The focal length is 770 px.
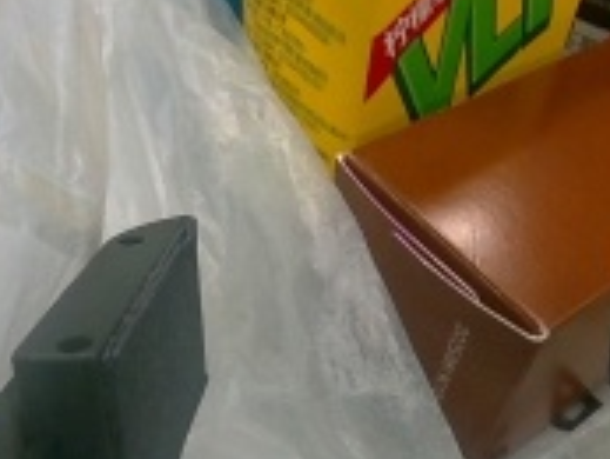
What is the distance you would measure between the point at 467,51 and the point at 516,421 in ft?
0.245

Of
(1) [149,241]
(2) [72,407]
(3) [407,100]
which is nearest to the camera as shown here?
(2) [72,407]

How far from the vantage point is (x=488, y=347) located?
0.118m

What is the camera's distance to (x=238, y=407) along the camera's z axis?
0.474 ft

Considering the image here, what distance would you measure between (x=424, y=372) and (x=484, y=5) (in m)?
0.073

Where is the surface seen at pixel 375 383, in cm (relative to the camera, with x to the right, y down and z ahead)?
(1.3, 2.7, 13.4)

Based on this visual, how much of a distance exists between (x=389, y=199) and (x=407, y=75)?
3.3cm

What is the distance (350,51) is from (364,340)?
5.2 centimetres

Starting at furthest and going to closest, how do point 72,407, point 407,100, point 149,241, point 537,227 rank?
point 407,100, point 537,227, point 149,241, point 72,407

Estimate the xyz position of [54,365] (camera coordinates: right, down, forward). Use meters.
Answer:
(-0.023, 0.013, 0.073)

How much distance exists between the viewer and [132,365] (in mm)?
78

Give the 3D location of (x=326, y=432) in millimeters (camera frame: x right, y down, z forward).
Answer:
(4, 38, 139)

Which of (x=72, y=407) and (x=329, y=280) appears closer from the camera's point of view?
(x=72, y=407)

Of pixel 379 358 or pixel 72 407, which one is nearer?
pixel 72 407

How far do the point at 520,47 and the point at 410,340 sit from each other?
72mm

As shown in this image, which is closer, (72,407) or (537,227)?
(72,407)

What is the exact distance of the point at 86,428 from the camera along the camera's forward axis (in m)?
0.074

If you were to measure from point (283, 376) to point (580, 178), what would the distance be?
0.065 metres

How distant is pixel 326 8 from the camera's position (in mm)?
141

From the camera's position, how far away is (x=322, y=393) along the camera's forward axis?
140 millimetres

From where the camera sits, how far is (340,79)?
145 millimetres

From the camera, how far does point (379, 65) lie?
14.3cm

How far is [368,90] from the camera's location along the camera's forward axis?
145 mm
